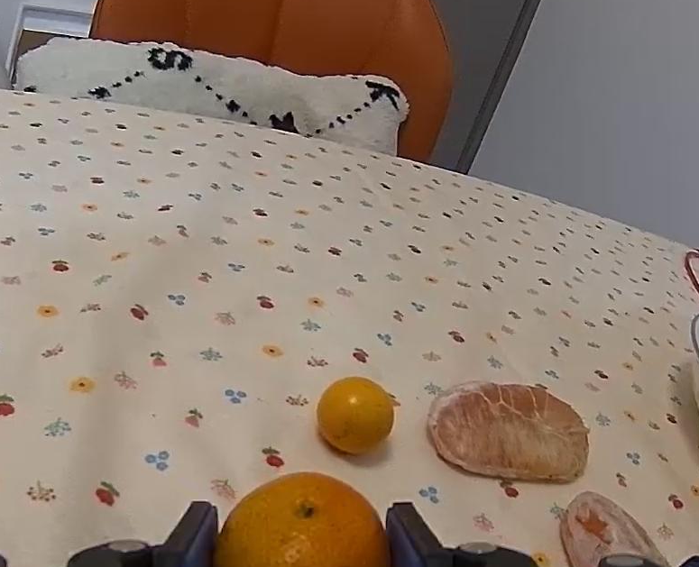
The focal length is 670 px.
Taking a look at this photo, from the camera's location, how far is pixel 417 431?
0.785ft

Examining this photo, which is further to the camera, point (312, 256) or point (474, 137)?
point (474, 137)

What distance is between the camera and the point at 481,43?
1.891m

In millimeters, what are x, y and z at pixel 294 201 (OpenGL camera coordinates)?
(-31, 47, -379)

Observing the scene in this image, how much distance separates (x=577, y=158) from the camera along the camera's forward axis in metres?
1.612

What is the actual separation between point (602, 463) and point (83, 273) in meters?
0.227

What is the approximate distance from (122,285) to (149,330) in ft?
0.085

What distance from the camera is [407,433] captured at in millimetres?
236

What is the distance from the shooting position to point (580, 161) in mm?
1600

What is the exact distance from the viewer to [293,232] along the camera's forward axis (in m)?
0.341

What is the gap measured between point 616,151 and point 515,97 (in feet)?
1.660

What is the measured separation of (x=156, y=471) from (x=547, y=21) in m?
1.910

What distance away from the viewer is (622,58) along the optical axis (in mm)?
1489

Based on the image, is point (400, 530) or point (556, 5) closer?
point (400, 530)

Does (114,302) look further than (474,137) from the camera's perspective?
No

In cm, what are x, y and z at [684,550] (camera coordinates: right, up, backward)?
(13.6, -10.2, -22.9)

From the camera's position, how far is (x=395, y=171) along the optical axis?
1.584 ft

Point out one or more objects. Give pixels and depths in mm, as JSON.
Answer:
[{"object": "flower-dotted cloth", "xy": [44, 298], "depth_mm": 232}, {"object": "white cushion", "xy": [214, 91], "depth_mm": 713}]
